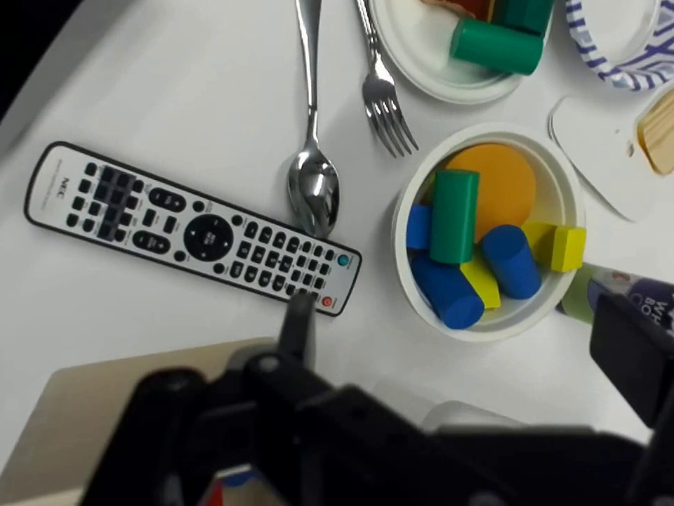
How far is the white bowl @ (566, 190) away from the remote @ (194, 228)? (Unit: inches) 10.3 in.
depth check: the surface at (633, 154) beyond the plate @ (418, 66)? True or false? True.
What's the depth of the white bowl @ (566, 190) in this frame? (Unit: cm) 37.0 cm.
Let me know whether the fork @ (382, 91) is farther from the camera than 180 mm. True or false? True.
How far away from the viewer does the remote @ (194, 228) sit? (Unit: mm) 329 mm.
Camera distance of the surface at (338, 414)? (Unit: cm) 9.1 cm.
